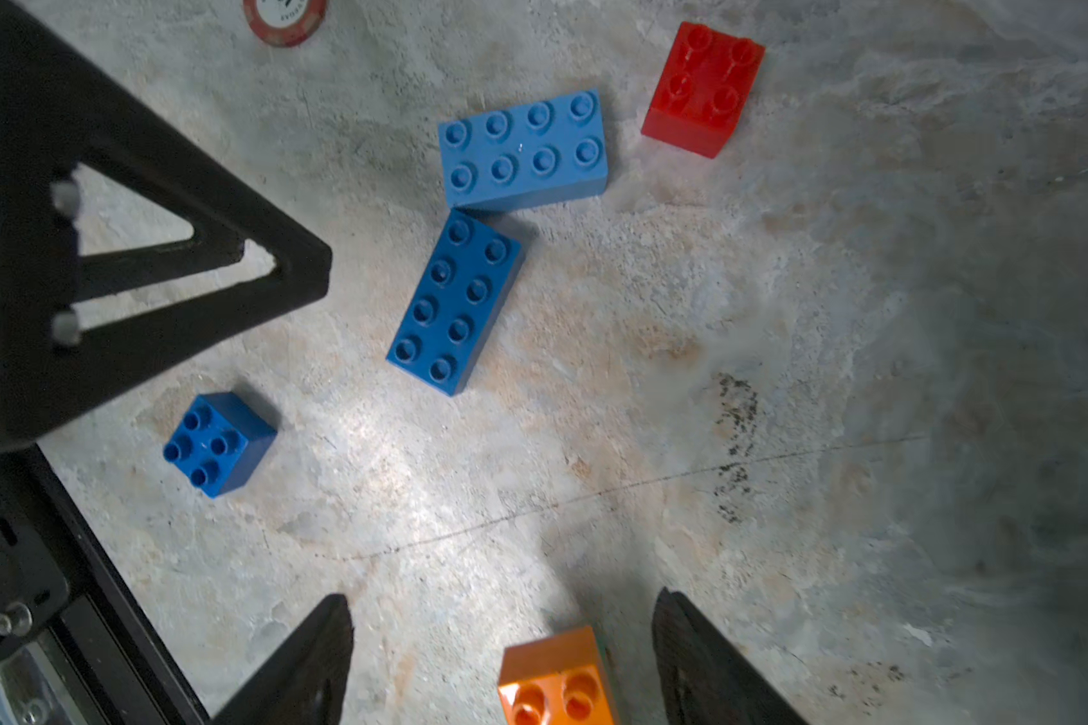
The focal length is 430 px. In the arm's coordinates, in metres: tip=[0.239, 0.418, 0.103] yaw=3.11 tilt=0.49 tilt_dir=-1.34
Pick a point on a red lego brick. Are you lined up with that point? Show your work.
Red lego brick: pixel (710, 68)
Where the gripper would land: (522, 498)
Error right in the picture ≈ 0.069 m
Error up in the picture ≈ 0.156 m
Picture right, in the arm's axes = (cos(yaw), sin(yaw)) = (cos(3.11), sin(3.11)) = (-1.000, 0.032)
Picture up, in the arm's axes = (-sin(yaw), cos(yaw)) = (-0.032, -1.000)
Move = error right × picture right + error up × picture up = 0.069 × (-1.000, 0.032) + 0.156 × (-0.032, -1.000) = (-0.074, -0.154) m
New position = tip + move = (0.239, 0.418) + (-0.074, -0.154) = (0.165, 0.264) m
Length of the move = √((-0.074)² + (-0.154)²) = 0.171 m
Lined up (within 0.02 m)? 0.171 ≥ 0.02, so no
